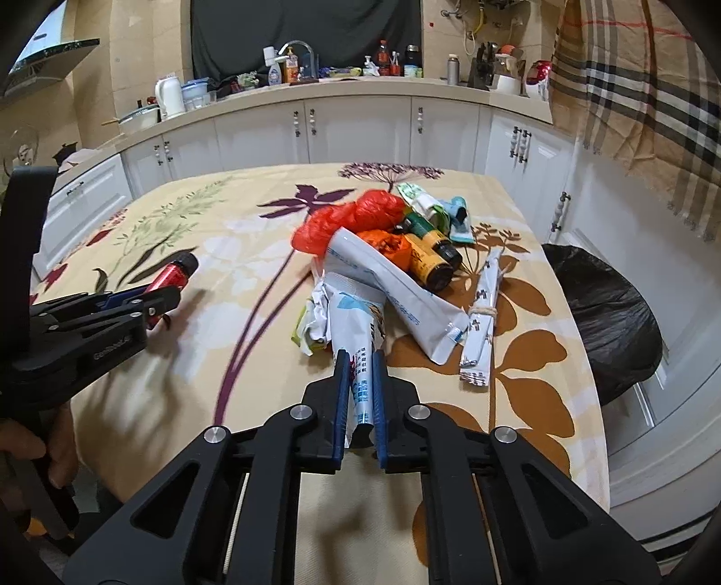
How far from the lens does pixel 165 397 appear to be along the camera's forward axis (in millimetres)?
138

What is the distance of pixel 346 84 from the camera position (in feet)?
2.852

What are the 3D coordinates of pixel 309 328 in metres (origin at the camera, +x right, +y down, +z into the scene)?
(-0.030, 0.022, 0.155)

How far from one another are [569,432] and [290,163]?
1.284 metres

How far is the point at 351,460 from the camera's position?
11.7 centimetres

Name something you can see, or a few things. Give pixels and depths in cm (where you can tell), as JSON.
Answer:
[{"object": "black bag", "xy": [604, 315]}, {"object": "longer white pouch", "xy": [397, 288], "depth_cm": 16.2}, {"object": "orange-red plastic bag", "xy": [347, 218], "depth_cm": 20.9}, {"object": "yellow label", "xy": [428, 261], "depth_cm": 19.7}, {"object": "plaid cloth", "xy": [640, 113]}]

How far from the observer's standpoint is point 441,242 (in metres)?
0.221

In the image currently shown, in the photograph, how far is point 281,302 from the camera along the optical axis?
20.4 cm

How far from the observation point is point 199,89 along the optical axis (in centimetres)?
112.8

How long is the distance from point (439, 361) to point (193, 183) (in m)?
0.572

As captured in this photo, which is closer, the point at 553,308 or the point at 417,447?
the point at 417,447

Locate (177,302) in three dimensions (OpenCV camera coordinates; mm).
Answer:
(-138, 9, 175)

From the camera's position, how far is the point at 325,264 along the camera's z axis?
18.1cm

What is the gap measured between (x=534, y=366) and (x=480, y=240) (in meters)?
0.148

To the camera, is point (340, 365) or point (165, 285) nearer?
point (340, 365)

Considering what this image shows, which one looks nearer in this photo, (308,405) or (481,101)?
(308,405)

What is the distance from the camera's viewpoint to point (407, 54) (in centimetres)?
118.4

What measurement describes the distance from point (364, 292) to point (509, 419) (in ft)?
0.376
